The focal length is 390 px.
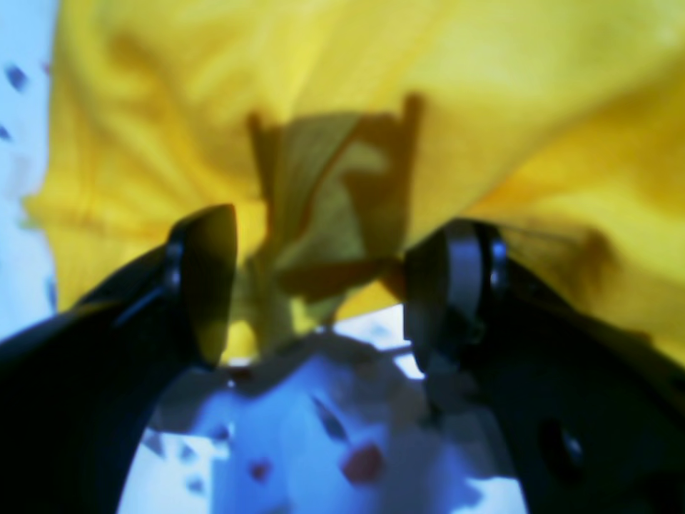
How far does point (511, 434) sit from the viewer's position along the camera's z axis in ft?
0.261

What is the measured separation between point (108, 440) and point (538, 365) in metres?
0.080

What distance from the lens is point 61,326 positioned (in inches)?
2.44

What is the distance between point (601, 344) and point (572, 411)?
1.4 cm

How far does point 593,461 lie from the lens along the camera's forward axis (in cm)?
6.2

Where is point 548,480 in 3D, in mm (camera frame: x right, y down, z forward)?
(38, 41, 71)

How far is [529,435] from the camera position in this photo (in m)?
0.075

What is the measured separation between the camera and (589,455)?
62mm

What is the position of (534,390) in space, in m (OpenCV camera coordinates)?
(0.036, 0.025, 0.074)

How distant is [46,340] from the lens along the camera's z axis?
0.192 feet

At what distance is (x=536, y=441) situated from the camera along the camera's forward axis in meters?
0.074

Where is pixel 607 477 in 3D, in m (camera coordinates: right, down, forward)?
(0.040, 0.034, 0.059)

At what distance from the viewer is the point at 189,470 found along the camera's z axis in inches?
4.40

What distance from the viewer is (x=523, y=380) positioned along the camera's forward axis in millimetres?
76
